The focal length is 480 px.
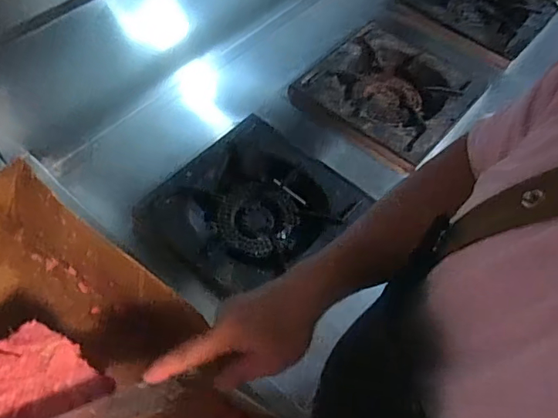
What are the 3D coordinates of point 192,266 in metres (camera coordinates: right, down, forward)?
(-0.131, 0.087, 0.713)

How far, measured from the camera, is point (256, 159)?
33.36 inches

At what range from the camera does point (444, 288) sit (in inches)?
11.15

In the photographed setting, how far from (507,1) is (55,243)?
118.6 cm

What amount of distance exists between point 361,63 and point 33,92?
65.0 centimetres

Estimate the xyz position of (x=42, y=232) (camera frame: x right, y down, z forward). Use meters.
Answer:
(-0.331, 0.033, 0.648)

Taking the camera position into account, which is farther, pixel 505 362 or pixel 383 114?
pixel 383 114

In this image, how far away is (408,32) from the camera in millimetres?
1082

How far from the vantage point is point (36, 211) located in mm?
642

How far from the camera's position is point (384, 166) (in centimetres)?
87.3

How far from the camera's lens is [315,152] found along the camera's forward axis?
88.1 cm

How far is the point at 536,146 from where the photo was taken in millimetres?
275

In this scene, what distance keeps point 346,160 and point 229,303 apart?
0.488 metres

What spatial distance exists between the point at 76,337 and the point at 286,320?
1.107ft

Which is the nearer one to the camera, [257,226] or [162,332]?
[162,332]

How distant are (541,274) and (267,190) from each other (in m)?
0.613

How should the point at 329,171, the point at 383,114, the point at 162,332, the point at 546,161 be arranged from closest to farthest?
the point at 546,161 < the point at 162,332 < the point at 329,171 < the point at 383,114

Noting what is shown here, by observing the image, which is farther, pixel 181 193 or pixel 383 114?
pixel 383 114

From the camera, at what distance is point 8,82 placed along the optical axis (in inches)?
27.67

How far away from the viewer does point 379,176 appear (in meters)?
0.857

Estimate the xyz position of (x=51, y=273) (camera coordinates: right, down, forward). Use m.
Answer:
(-0.318, 0.090, 0.648)

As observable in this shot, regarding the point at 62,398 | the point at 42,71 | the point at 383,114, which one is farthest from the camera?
the point at 383,114
